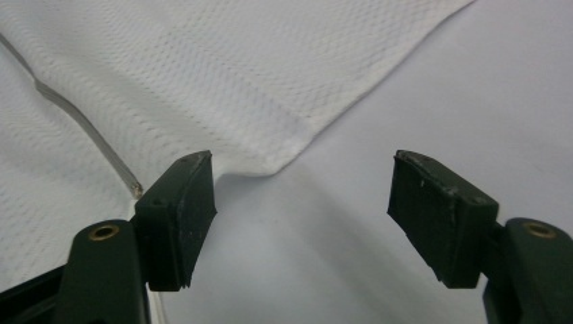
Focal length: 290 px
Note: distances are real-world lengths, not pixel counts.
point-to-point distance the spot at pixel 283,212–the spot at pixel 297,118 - 2.3 inches
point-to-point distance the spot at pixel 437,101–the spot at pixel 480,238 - 4.8 inches
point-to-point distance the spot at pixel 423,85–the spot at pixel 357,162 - 2.7 inches
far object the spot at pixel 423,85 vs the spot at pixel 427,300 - The spot at pixel 423,85
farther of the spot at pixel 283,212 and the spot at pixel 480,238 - The spot at pixel 283,212
